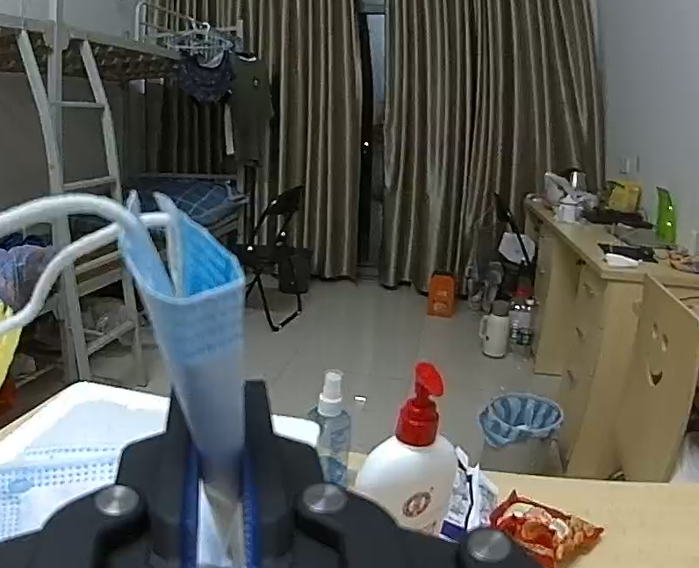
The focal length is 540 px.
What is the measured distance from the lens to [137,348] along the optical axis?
83.00 inches

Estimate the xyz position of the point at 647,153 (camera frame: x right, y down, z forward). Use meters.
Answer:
(1.592, -0.626, 2.438)

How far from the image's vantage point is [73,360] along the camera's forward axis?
1.945 metres

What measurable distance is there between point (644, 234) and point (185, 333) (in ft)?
8.111

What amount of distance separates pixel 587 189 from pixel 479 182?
2.423 ft

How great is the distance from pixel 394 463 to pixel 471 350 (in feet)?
8.254

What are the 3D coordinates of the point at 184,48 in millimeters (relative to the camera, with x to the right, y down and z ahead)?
(-839, -1270, 2601)

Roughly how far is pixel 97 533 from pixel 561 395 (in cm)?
209.8

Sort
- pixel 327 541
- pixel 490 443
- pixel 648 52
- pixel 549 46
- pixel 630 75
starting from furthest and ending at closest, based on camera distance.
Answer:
pixel 549 46 > pixel 630 75 > pixel 648 52 > pixel 490 443 > pixel 327 541

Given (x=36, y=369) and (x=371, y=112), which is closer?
(x=36, y=369)

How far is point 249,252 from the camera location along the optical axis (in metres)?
3.165

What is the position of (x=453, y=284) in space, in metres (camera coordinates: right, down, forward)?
(0.639, 0.004, 3.254)

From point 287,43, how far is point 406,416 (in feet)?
11.797

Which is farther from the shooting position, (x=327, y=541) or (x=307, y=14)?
(x=307, y=14)

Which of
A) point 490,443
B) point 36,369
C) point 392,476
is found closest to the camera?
point 392,476

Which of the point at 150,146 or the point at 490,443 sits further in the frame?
the point at 150,146

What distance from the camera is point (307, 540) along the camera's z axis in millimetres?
77

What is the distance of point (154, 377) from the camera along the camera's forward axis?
7.259 ft

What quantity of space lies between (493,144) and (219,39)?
1.841 meters

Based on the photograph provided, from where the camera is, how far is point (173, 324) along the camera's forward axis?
0.238ft

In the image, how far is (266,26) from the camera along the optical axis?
3459 mm

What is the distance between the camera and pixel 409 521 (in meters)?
0.349

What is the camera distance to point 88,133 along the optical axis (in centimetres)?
319.0
